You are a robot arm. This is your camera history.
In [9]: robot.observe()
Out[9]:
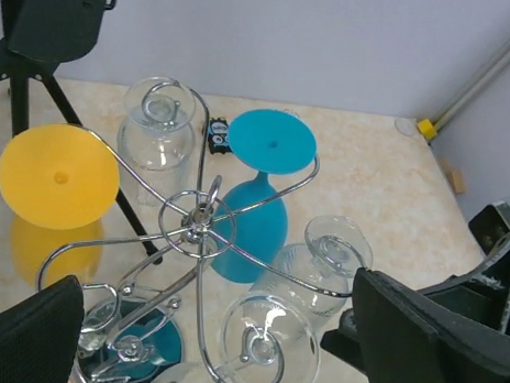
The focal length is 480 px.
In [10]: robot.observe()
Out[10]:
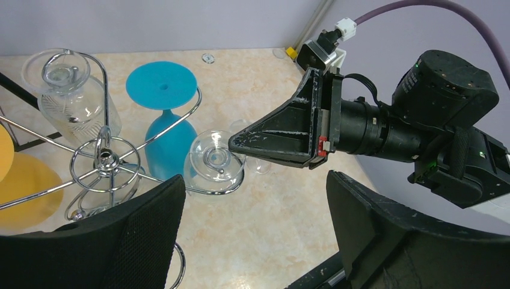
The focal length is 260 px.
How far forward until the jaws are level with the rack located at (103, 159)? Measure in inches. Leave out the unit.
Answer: 2.2
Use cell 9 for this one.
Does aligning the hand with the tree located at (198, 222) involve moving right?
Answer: No
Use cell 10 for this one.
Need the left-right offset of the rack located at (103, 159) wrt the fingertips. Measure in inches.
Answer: 5.4 left
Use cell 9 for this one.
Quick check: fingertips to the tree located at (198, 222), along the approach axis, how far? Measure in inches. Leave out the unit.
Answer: 5.2
